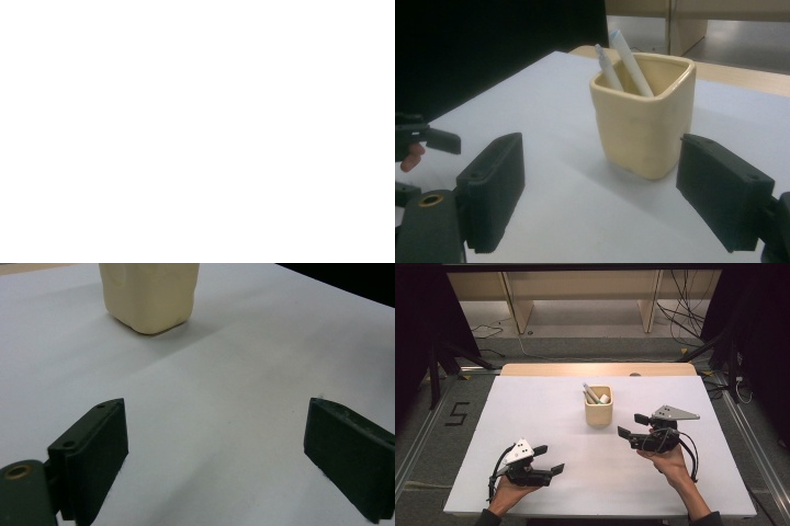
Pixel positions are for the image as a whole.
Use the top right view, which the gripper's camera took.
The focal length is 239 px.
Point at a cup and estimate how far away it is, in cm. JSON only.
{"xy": [643, 112], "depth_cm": 20.2}
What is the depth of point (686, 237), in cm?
21.3
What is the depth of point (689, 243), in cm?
20.9
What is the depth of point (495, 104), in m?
0.48
